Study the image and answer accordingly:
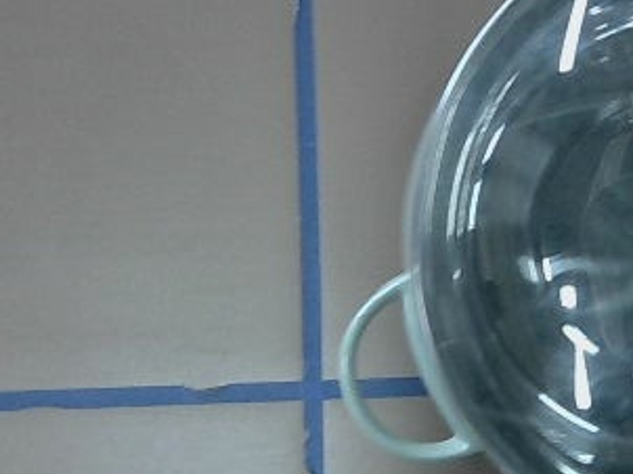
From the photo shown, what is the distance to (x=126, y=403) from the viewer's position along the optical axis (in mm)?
504

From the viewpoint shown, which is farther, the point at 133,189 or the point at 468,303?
the point at 133,189

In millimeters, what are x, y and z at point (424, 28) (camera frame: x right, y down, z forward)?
(53, -102, 480)

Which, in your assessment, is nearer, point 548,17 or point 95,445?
point 548,17

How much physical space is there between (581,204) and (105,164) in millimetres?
234

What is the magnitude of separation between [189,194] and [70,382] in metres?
0.112

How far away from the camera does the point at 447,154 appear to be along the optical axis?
355 millimetres

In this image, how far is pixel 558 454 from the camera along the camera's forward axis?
14.41 inches

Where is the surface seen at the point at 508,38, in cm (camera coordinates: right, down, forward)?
(6.9, -7.1, 35.1)

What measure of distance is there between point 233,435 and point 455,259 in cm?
18.8

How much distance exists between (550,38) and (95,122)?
0.785ft

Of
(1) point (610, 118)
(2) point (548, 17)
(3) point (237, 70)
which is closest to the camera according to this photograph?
(2) point (548, 17)

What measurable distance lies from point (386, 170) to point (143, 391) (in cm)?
16.4

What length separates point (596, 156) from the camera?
40.7cm

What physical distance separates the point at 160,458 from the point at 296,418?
71 millimetres

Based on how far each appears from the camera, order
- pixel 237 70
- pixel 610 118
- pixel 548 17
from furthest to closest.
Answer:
pixel 237 70 > pixel 610 118 > pixel 548 17

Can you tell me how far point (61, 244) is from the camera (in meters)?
0.505

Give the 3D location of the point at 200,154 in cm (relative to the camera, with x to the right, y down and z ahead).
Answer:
(-5.6, -4.0, 49.5)

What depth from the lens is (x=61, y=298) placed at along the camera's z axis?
50.6 centimetres

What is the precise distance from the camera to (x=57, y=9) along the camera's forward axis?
1.642 ft

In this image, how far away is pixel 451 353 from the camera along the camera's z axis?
0.358 m

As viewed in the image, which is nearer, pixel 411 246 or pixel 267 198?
pixel 411 246

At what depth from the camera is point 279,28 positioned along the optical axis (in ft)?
1.601
